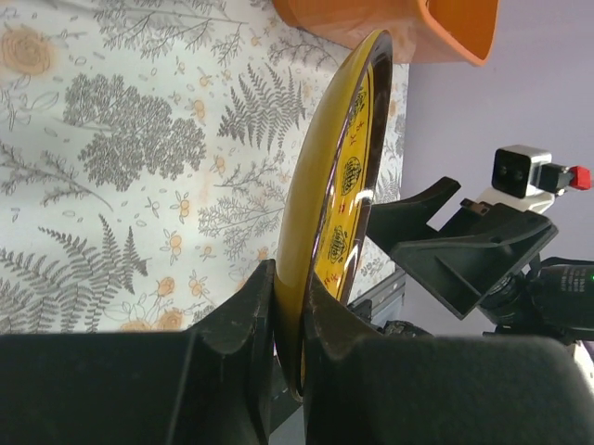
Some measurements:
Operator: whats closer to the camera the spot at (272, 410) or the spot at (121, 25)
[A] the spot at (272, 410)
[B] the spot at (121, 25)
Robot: [B] the spot at (121, 25)
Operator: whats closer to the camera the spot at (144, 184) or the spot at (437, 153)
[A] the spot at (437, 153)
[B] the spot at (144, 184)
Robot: [B] the spot at (144, 184)
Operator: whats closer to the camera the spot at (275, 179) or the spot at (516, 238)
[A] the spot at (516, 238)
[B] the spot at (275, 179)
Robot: [A] the spot at (516, 238)
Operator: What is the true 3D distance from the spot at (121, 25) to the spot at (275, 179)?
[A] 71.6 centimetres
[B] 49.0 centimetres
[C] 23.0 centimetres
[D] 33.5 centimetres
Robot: [C] 23.0 centimetres
